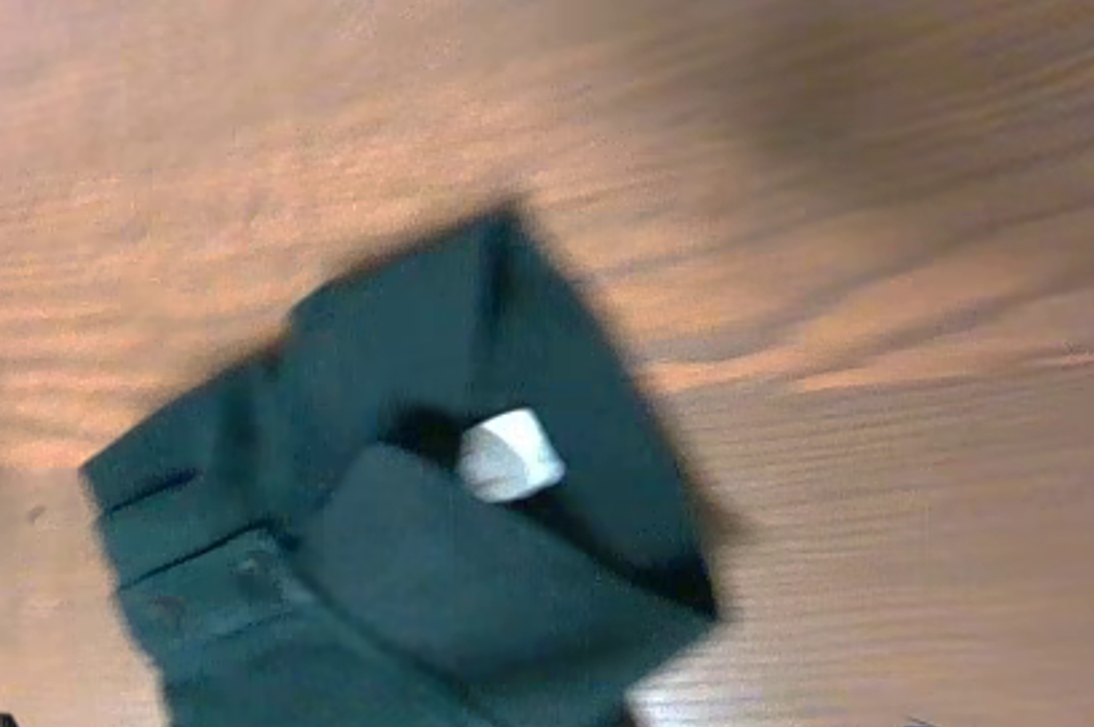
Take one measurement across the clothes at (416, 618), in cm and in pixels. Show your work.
True size ≈ 19.3 cm
Edge pixels: (167, 705), (696, 522)
Size in the image = √((696 − 167)² + (705 − 522)²) = 560 px
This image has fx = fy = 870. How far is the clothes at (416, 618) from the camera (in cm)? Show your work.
Distance from the camera = focal length × true size / size in the image = 870 × 19.3 / 560 = 30.0 cm
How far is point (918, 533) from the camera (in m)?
0.283
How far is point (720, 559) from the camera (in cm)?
29.8
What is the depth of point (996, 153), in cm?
27.9
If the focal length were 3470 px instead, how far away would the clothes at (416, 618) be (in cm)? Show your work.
Distance from the camera = focal length × true size / size in the image = 3470 × 19.3 / 560 = 119.6 cm
